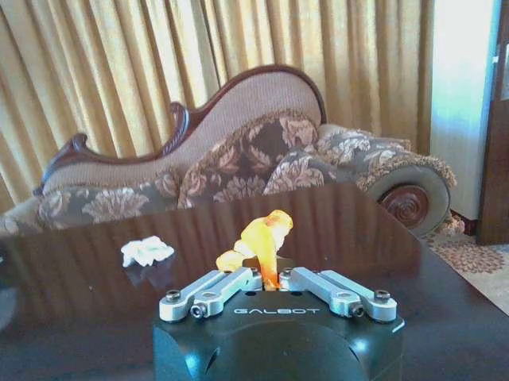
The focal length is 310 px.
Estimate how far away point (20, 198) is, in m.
2.31
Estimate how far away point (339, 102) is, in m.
2.29
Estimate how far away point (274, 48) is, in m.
2.13
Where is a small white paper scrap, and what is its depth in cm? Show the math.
Position in the image: (147, 250)
Opposite edges: (122, 258), (170, 246)
Apparent span = √((170 − 122)² + (258 − 246)²) = 49 px
Real span ≈ 6.8 cm
Distance from the camera = focal length × real span ÷ apparent span = 310 × 6.8 ÷ 49 = 43.0 cm
